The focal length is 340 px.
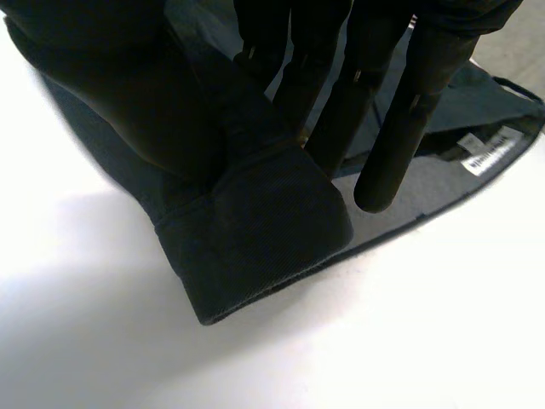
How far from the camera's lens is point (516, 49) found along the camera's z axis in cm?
58.1

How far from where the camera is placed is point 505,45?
1.949 feet
